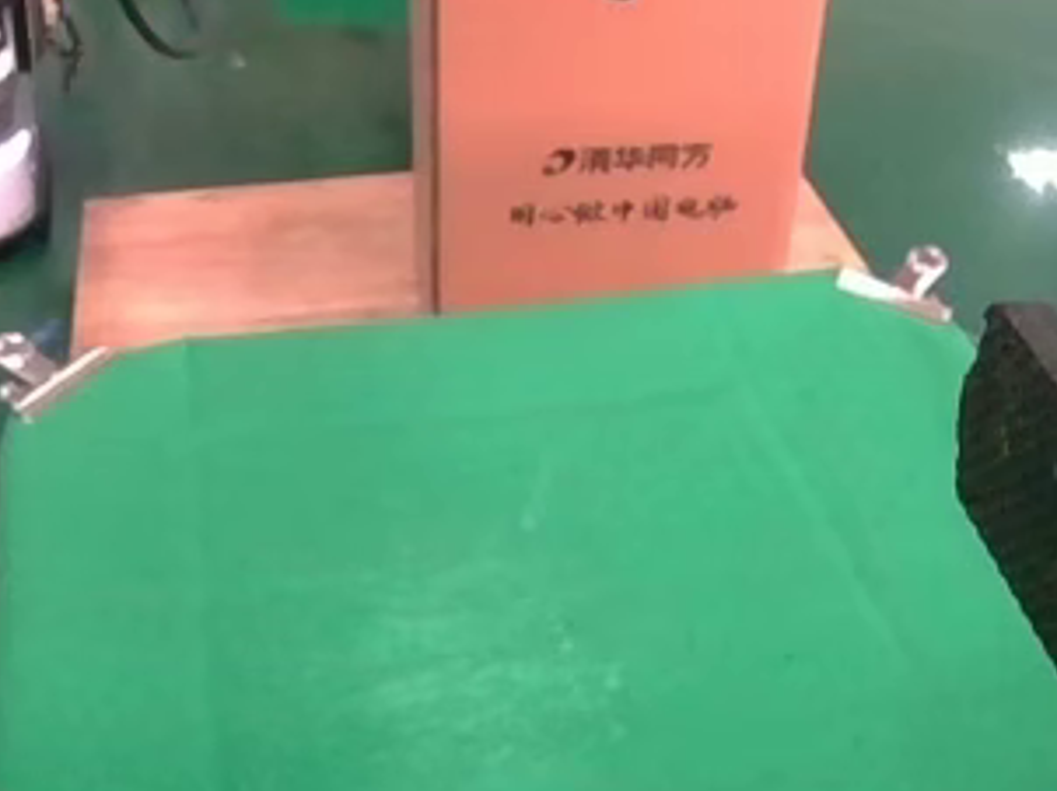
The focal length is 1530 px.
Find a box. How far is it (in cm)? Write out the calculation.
Position in the image: (610, 113)
Endpoints: (415, 17), (825, 10)
Apparent size = √((825 - 415)² + (17 - 10)²) = 410 px
True size ≈ 42.3 cm
Depth = focal length × true size / apparent size = 1530 × 42.3 / 410 = 157.9 cm
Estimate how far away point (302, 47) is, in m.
2.916
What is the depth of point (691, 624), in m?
0.769
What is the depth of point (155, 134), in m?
2.636
